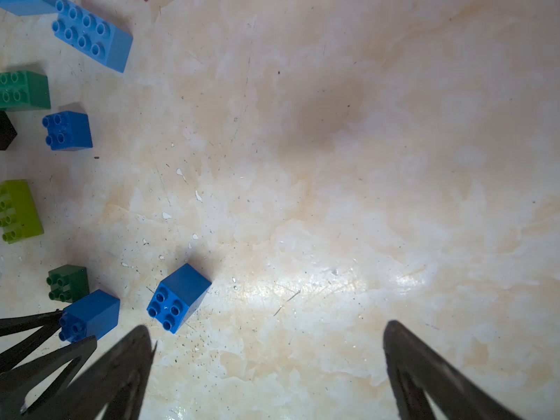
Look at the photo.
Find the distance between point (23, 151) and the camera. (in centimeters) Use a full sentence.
Point (23, 151) lies at roughly 25.3 centimeters from the camera.
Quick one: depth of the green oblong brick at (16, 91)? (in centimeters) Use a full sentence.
From the lens, the green oblong brick at (16, 91) is about 21.4 centimeters away.
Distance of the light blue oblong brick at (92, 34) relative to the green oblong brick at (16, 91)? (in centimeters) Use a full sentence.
A straight line from the green oblong brick at (16, 91) to the light blue oblong brick at (92, 34) would be 10.6 centimeters long.
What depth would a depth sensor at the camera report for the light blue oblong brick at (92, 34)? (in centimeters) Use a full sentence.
The distance from the camera to the light blue oblong brick at (92, 34) is 19.0 centimeters.
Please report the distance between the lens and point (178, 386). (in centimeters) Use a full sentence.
The camera is separated from point (178, 386) by 25.7 centimeters.
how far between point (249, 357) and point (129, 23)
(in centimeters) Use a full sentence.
The vector from point (249, 357) to point (129, 23) has a length of 31.1 centimeters.
